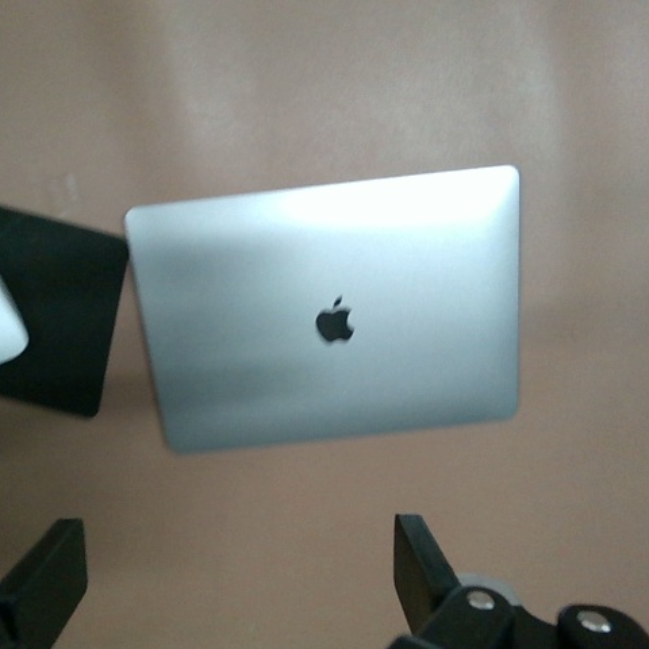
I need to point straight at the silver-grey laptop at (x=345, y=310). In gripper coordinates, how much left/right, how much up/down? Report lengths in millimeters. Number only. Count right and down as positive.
(66, -55)
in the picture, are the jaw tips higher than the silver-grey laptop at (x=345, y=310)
no
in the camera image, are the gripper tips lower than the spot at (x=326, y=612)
no
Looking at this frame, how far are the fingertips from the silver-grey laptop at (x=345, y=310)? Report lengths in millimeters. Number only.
278
